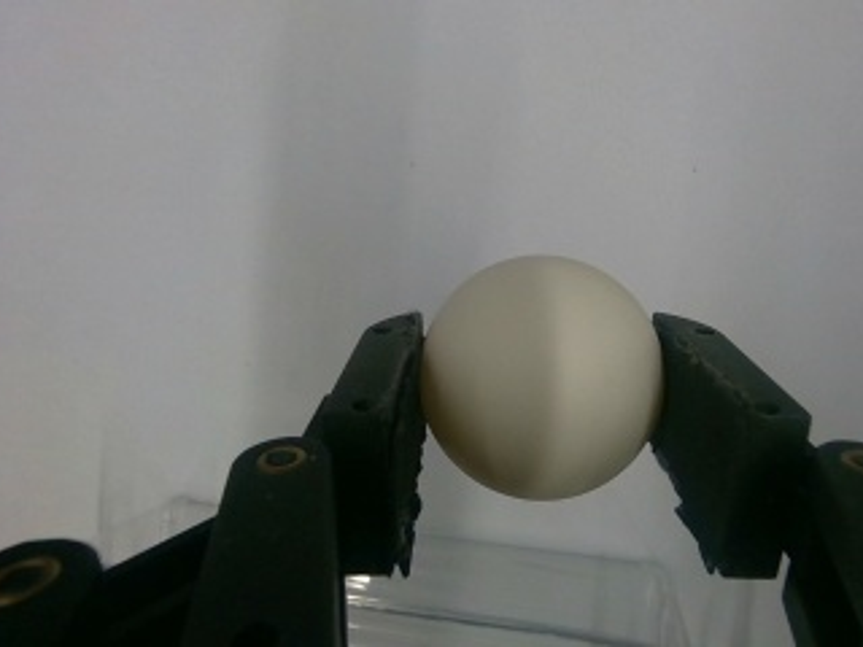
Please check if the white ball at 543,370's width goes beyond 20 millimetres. yes
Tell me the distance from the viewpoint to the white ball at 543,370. Looks like 0.075 metres.
